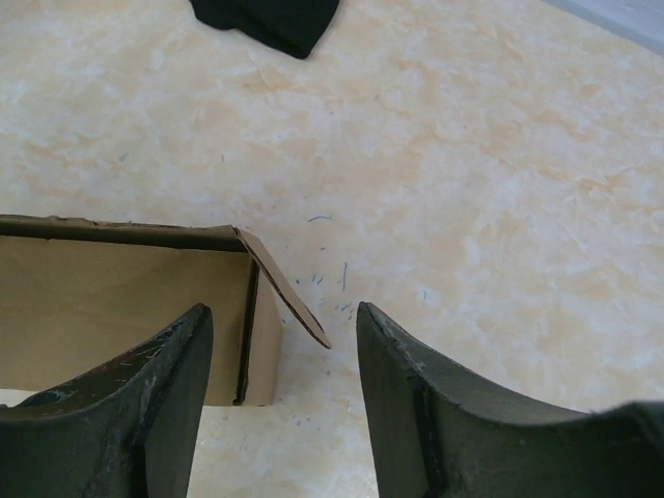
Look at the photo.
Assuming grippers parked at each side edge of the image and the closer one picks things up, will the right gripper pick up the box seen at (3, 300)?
No.
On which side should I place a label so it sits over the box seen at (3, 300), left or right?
Left.
